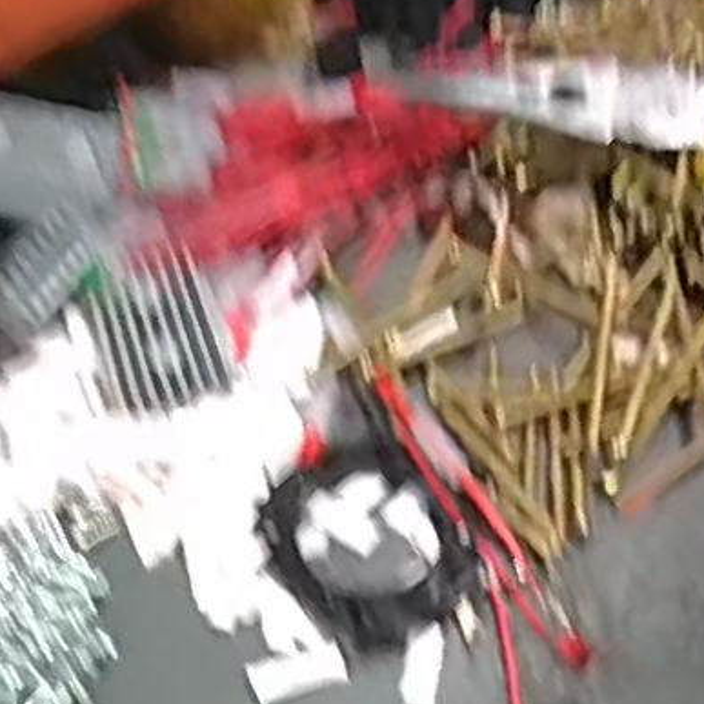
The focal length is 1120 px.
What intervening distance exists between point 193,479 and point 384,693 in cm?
7.3

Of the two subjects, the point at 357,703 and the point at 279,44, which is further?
the point at 279,44

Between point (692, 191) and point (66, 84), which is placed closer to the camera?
point (692, 191)

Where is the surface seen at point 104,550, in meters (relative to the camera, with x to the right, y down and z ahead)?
(-0.062, 0.050, 0.277)

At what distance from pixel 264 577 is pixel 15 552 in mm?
63

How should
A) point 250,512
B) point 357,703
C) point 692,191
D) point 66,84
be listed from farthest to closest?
point 66,84 → point 692,191 → point 250,512 → point 357,703

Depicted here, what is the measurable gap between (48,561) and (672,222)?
19.0 centimetres

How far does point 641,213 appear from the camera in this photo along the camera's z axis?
31.7 cm

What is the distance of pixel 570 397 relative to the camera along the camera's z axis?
0.972 feet

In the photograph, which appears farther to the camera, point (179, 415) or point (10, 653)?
point (179, 415)

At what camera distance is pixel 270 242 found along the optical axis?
32.9cm

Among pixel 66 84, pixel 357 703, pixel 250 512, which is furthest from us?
pixel 66 84

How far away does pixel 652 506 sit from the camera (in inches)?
10.98

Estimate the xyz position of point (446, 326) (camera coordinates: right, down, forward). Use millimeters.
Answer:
(26, -6, 310)

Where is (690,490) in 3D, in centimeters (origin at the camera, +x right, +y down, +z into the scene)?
(8.6, 3.6, 28.2)

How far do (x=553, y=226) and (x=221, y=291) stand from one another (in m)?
0.103

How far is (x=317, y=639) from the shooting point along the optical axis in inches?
10.25

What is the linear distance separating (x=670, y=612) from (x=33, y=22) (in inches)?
9.23

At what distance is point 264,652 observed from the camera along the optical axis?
259mm

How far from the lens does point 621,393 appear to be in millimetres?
297

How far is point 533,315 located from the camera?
0.318 m

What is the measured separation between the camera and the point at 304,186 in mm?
335
